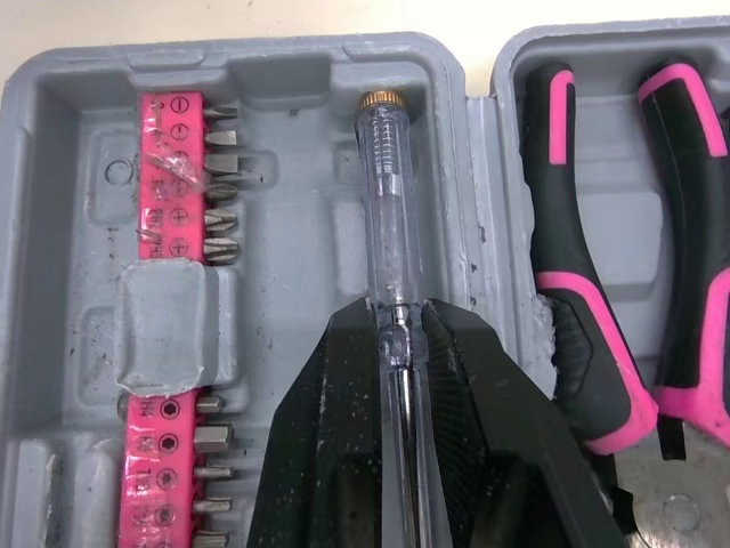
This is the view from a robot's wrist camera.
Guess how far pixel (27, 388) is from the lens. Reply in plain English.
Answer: Around 10.8 centimetres.
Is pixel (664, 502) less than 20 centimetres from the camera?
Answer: Yes
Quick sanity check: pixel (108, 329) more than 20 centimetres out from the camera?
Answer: No
